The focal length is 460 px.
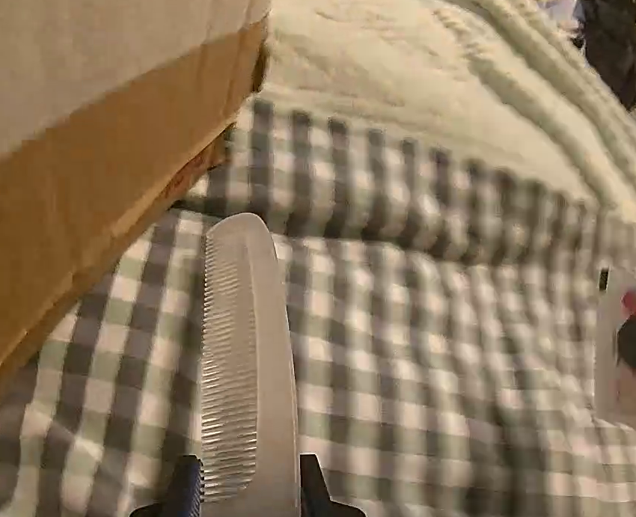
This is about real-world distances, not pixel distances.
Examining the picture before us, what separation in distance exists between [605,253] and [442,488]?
0.20m

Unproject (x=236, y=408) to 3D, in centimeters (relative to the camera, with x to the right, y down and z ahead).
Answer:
(-2.2, 4.1, 12.0)

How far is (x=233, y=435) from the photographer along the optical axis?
4.47 inches

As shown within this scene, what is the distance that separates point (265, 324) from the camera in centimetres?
13.8

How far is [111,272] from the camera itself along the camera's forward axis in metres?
0.16

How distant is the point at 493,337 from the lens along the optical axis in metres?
0.21

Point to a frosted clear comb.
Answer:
(247, 365)

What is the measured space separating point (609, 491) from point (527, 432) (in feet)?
0.17

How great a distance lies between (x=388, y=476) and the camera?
0.14m

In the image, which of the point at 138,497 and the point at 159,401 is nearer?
the point at 138,497

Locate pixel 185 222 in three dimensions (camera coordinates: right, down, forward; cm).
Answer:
(-5.5, -1.6, 18.7)

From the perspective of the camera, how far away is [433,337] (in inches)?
7.78

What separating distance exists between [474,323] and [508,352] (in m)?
0.02

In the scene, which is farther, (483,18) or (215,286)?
(483,18)

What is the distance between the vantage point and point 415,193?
0.23 metres

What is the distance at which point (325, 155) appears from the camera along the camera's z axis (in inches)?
8.67

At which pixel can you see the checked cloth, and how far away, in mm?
(449,440), 167 mm

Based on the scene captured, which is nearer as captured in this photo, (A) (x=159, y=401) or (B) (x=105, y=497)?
(B) (x=105, y=497)

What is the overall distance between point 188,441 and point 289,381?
3.6cm
